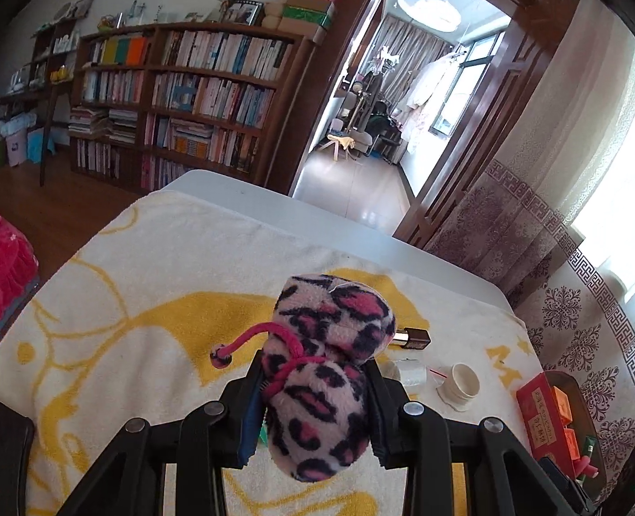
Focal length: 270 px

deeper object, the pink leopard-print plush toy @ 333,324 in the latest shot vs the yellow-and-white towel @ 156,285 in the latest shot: The yellow-and-white towel
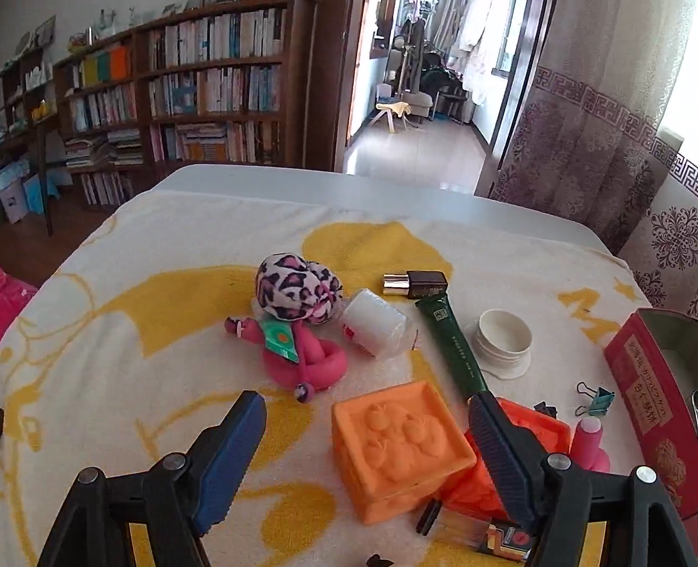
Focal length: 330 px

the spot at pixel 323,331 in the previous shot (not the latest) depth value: 98mm
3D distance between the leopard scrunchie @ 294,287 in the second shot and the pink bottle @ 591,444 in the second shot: 184mm
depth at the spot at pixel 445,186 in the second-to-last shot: 1237mm
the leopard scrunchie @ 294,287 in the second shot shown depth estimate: 193mm
